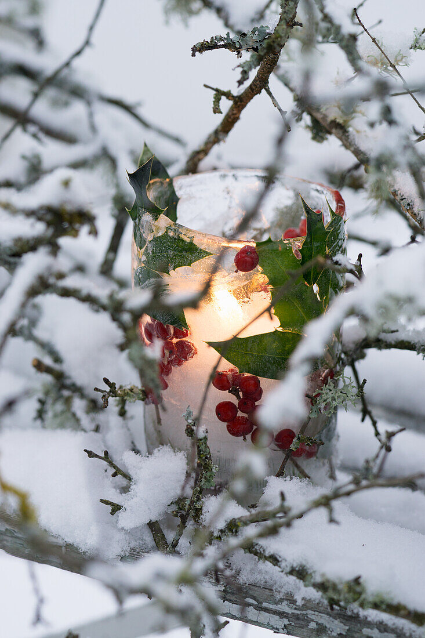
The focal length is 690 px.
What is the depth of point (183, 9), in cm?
47.5
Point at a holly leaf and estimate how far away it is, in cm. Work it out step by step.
Pixel: (279, 278)
Opposite edges: (268, 239), (302, 331)
Size in pixels = √((302 - 268)² + (331 - 239)²) = 98 px
Real size ≈ 4.4 cm
Distance = focal length · real size / size in pixels = 690 · 4.4 / 98 = 31.0 cm
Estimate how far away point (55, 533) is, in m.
0.336
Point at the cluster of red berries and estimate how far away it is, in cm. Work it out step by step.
Pixel: (249, 407)
Opposite edges: (211, 383), (318, 448)
Size in pixels = √((318 - 211)² + (448 - 383)²) = 125 px
Real size ≈ 5.9 cm
Distance = focal length · real size / size in pixels = 690 · 5.9 / 125 = 32.6 cm
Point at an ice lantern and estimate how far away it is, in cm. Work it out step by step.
Pixel: (236, 305)
Opposite edges: (226, 479), (236, 170)
Size in pixels = √((236 - 226)² + (479 - 170)²) = 309 px
Real size ≈ 14.7 cm
Distance = focal length · real size / size in pixels = 690 · 14.7 / 309 = 32.8 cm
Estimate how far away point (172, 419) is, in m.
0.356
